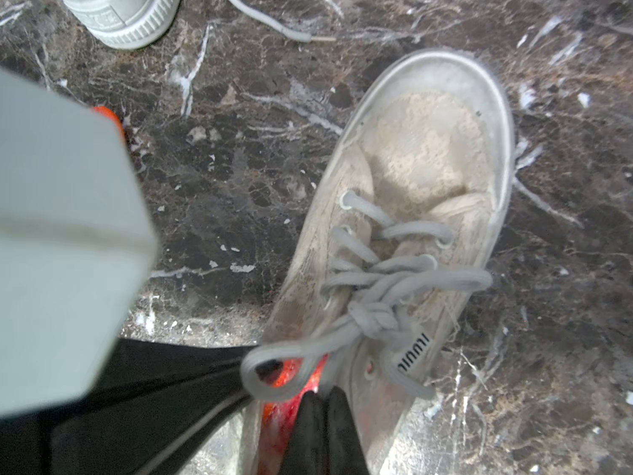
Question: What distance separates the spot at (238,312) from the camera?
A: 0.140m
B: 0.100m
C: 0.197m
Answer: C: 0.197m

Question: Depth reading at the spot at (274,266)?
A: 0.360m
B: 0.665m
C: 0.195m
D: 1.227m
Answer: C: 0.195m

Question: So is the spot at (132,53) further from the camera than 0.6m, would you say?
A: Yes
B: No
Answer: B: No

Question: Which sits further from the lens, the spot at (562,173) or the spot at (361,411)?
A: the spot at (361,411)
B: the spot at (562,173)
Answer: B: the spot at (562,173)

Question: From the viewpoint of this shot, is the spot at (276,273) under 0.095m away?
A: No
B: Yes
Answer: A: No

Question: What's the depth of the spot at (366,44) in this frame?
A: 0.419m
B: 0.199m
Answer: B: 0.199m

